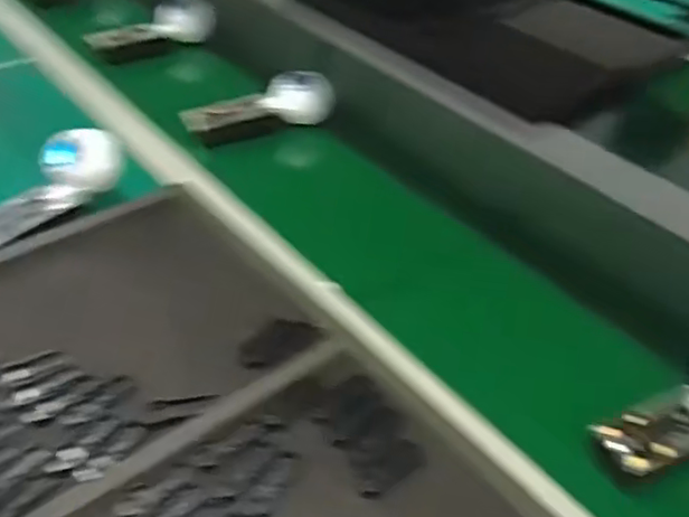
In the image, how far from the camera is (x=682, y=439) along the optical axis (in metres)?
0.52

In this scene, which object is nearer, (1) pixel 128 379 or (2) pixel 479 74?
(1) pixel 128 379

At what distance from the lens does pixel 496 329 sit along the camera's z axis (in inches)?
24.86

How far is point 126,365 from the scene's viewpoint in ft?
1.85

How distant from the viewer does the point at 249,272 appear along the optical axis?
606 mm

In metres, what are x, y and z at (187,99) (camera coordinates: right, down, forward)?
(-0.238, -0.241, 1.073)

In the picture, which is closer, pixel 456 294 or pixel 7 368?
pixel 7 368

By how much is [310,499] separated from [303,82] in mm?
568

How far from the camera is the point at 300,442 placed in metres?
0.51

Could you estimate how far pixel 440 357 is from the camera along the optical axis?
639 millimetres

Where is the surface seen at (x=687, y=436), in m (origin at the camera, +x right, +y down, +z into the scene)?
(0.255, 0.133, 0.522)

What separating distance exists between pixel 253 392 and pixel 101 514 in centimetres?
13.3

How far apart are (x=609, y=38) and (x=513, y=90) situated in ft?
0.85

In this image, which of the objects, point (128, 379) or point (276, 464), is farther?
point (128, 379)

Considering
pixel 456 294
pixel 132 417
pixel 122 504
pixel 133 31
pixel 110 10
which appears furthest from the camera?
pixel 110 10

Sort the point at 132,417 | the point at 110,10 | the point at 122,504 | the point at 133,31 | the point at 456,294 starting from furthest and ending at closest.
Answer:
the point at 110,10
the point at 133,31
the point at 456,294
the point at 132,417
the point at 122,504

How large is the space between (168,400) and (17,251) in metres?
0.22

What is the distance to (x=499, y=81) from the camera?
112.7 cm

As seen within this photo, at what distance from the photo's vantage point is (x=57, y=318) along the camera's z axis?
589mm

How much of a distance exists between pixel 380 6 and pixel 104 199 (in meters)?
0.93

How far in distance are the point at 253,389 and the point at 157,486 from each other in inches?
3.88

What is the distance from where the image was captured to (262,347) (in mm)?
567

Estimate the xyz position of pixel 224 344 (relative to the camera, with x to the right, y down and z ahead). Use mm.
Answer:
(-96, 68, 567)
